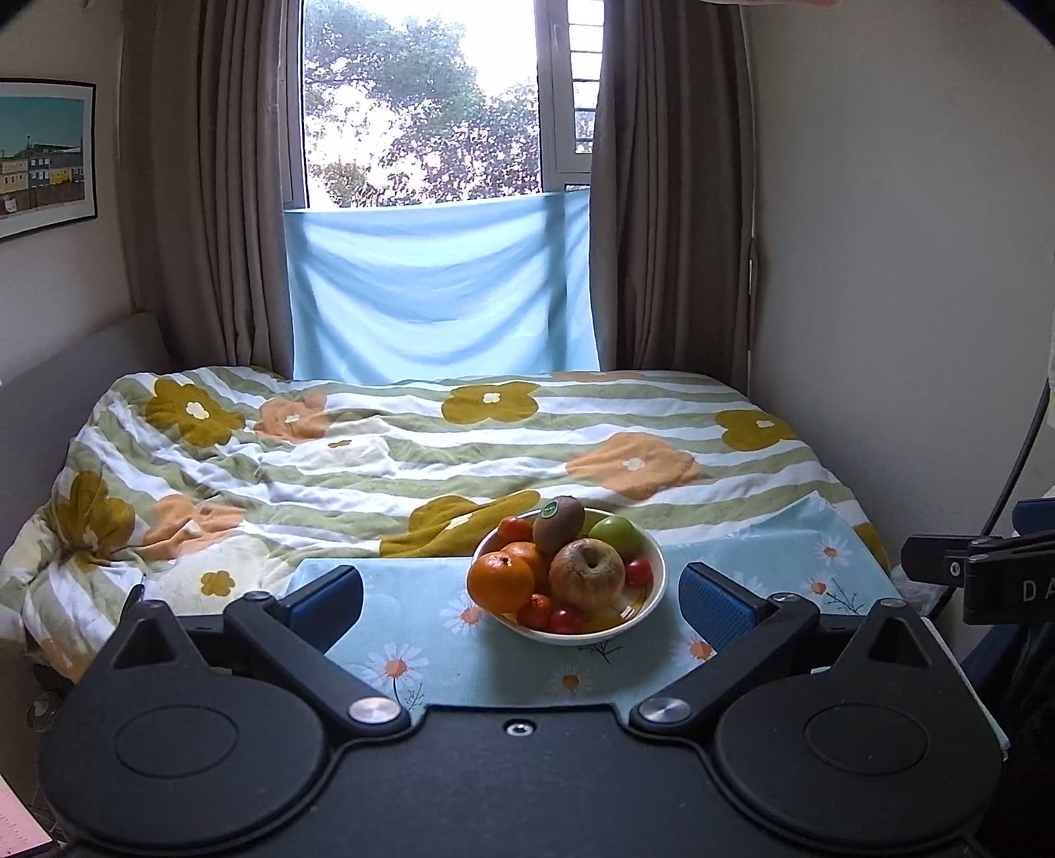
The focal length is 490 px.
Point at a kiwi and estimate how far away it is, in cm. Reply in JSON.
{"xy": [558, 523], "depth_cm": 47.4}
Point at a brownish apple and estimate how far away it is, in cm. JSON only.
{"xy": [586, 573], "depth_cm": 43.1}
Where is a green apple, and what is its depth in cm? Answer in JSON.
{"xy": [620, 534], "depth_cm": 50.4}
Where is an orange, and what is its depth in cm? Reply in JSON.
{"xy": [499, 581], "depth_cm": 41.5}
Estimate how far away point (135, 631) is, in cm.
7.0
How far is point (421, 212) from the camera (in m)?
1.517
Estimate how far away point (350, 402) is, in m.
1.322
